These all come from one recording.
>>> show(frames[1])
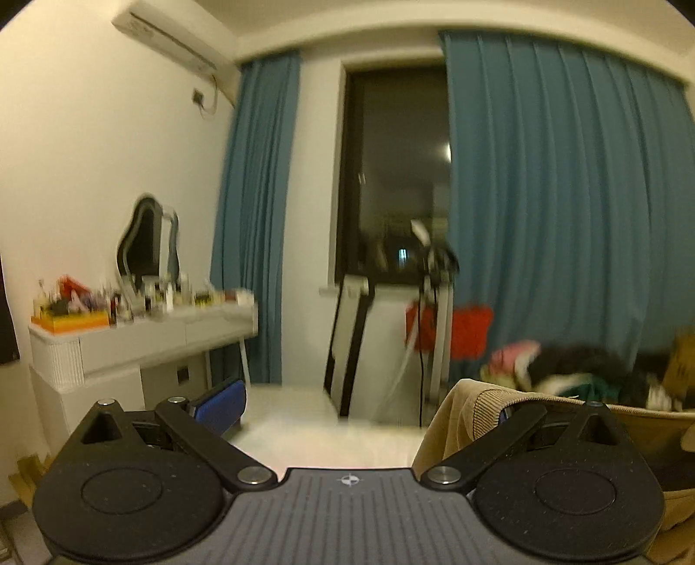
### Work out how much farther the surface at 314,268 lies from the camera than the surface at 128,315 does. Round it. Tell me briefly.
3ft.

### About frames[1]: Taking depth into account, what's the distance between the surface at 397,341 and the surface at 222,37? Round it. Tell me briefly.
About 7ft.

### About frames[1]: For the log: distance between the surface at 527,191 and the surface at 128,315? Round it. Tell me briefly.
6ft or so.

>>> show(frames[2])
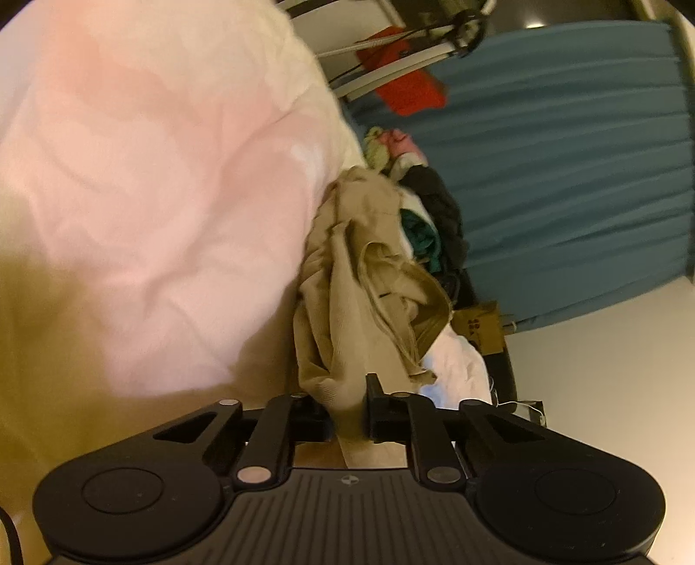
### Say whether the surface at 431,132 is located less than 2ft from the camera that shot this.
no

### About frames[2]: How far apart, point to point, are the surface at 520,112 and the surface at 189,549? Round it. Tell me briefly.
Roughly 5ft in a straight line.

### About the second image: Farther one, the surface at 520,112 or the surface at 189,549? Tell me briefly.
Farther: the surface at 520,112

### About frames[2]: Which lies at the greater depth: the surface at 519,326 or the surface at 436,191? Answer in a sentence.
The surface at 519,326 is the more distant one.

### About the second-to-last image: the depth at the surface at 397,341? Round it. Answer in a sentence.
That's 6ft.

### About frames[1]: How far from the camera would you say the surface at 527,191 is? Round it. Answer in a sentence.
It's 4ft away.

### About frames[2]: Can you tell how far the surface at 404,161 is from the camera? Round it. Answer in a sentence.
Its depth is about 4ft.

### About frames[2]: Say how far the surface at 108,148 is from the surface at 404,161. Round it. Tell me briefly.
roughly 4ft

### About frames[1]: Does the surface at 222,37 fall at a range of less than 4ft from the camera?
no

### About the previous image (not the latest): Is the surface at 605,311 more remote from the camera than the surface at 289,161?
no

